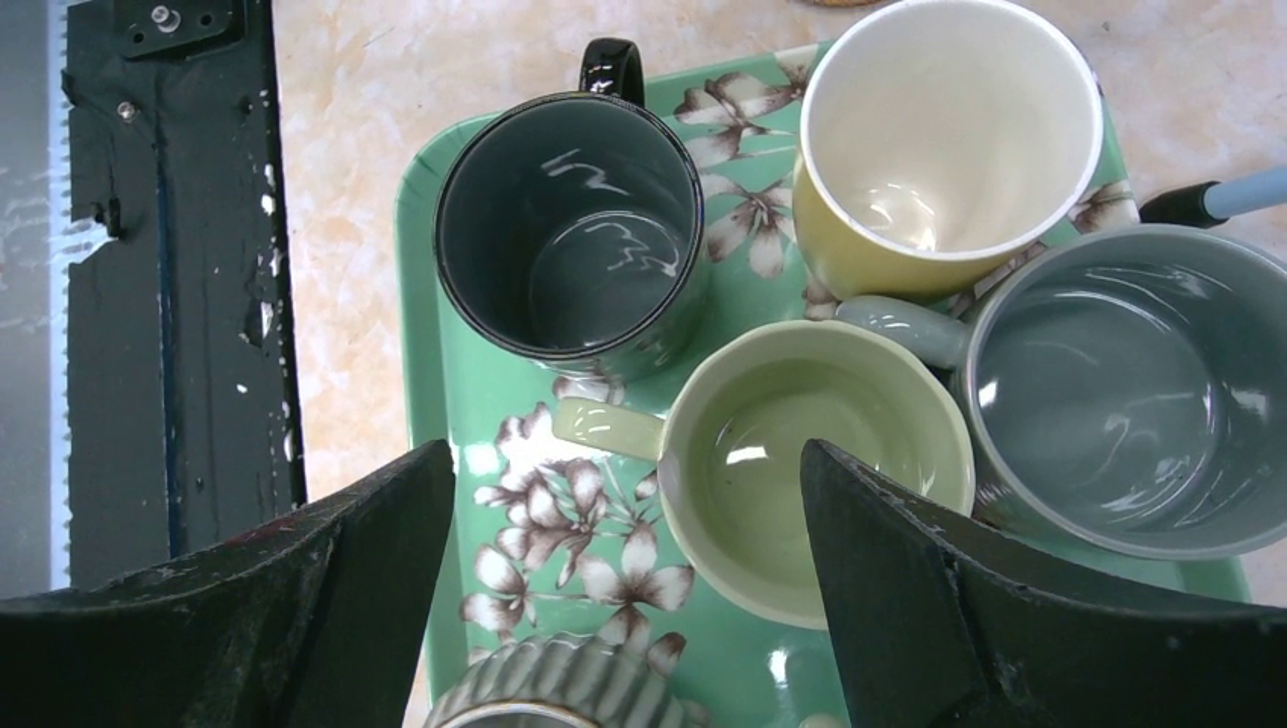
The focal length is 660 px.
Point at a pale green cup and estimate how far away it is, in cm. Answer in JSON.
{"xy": [806, 379], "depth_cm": 24.2}
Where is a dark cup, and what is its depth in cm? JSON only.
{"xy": [569, 254], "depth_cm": 28.8}
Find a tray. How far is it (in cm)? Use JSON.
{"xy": [569, 564], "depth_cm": 27.8}
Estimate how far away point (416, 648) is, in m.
0.122
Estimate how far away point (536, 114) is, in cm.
22.1
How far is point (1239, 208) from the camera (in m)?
0.236
